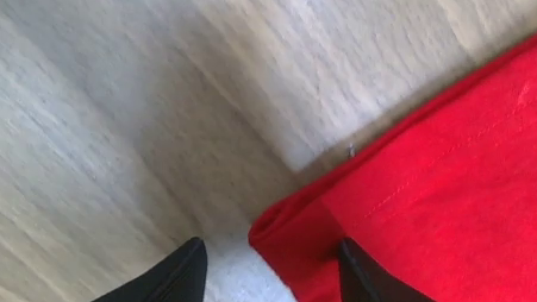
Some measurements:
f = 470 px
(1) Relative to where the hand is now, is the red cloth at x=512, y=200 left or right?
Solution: Going by the photo, right.
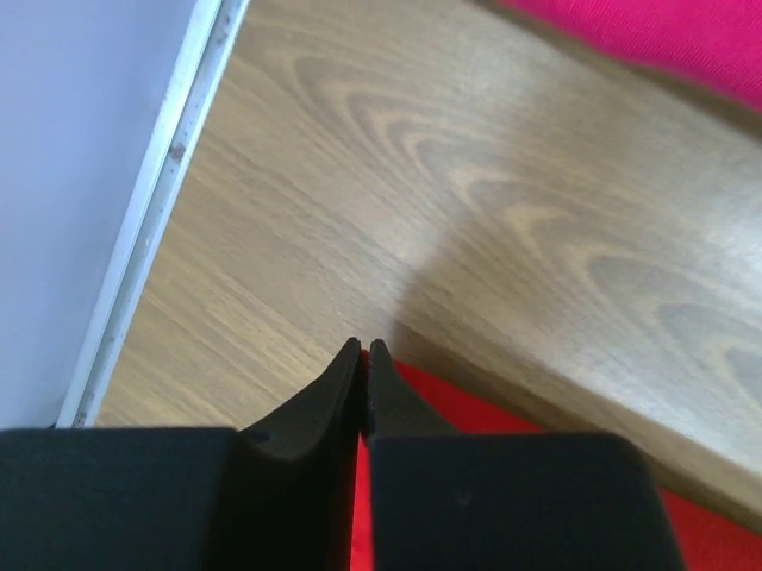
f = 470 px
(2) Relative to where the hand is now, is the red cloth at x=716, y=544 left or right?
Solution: Going by the photo, right.
